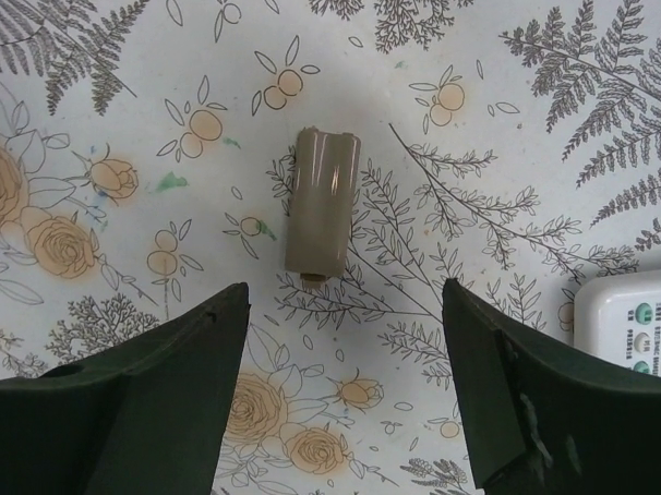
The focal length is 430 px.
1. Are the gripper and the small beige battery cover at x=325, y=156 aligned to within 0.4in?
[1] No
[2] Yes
1
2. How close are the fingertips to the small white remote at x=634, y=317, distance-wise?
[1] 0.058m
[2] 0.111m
2
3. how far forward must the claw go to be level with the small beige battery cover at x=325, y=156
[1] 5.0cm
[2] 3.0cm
1
